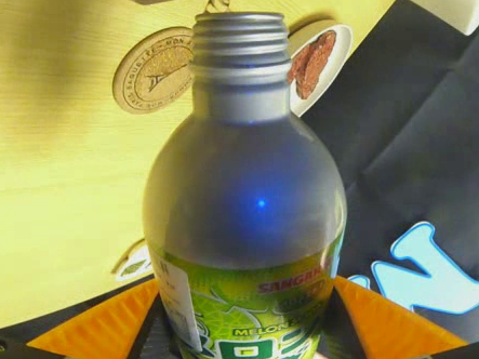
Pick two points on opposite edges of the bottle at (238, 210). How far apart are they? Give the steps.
Real size ≈ 5.7 cm
Endpoints: (144, 210), (345, 210)
Size in pixels = 345 - 144 = 201 px
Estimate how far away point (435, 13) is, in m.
0.419
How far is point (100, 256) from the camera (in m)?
0.444
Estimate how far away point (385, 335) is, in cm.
8.9
